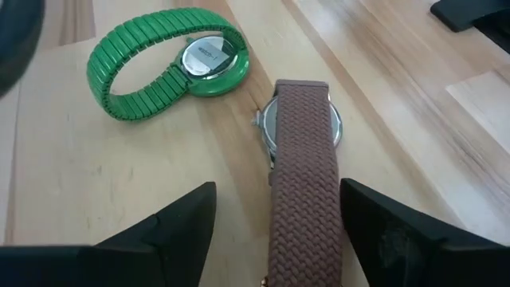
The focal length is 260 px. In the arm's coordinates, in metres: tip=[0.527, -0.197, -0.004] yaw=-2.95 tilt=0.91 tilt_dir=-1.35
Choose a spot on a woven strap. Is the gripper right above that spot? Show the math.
Woven strap: at (302, 160)
Going straight down, the gripper lands at: (280, 190)
Gap right in the picture ≈ 0.006 m
Gap up in the picture ≈ 0.002 m
Picture right, in the arm's axes = (cos(yaw), sin(yaw)) = (cos(-2.95), sin(-2.95)) = (-0.982, -0.190)
Picture up, in the arm's axes = (-sin(yaw), cos(yaw)) = (0.190, -0.982)
Move = gap right · picture right + gap up · picture up = 0.006 · (-0.982, -0.190) + 0.002 · (0.190, -0.982) = (-0.006, -0.003) m
Target = tip + move = (0.527, -0.197) + (-0.006, -0.003) = (0.521, -0.200) m
Length of the move = √((-0.006)² + (-0.003)²) = 0.007 m
Lined up (within 0.02 m)? 0.007 < 0.02, so yes
